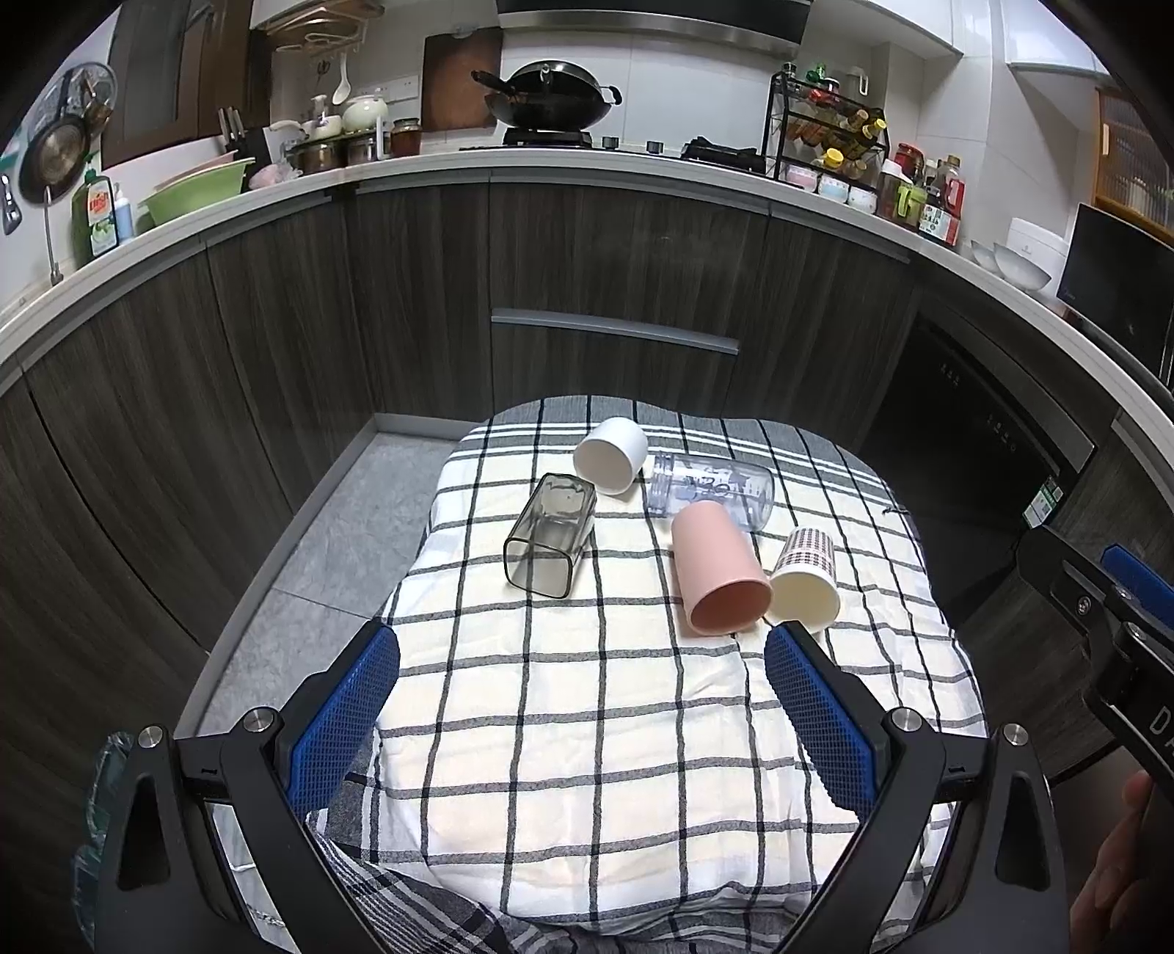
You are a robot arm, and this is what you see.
Planning a pinch grasp: is the pink cup at [735, 597] narrower than the 4 cm finger gap? No.
